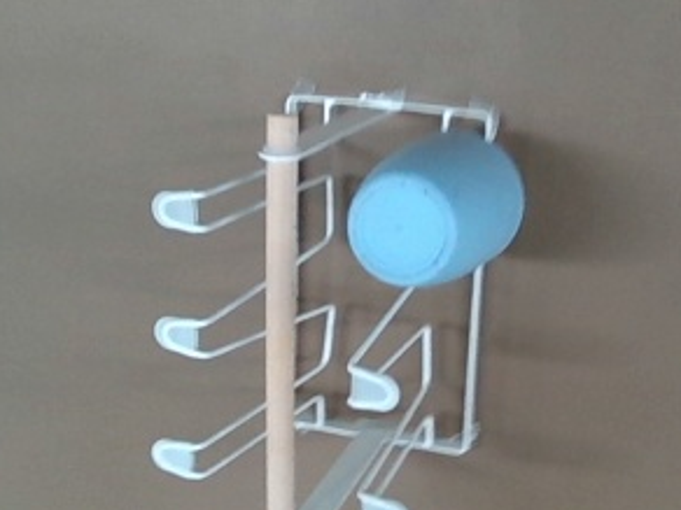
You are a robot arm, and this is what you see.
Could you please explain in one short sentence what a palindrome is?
A palindrome is a word or phrase that reads the same forwards and backwards, such as "level".
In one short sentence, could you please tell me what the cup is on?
The cup is on a white wire rack with several hooks.
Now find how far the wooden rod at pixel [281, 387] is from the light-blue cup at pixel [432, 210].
11.5 centimetres
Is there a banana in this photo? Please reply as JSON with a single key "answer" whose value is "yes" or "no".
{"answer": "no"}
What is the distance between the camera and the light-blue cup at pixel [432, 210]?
40.4 centimetres
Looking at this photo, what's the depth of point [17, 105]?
66.4 centimetres
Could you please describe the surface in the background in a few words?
A plain, brownish-grey surface
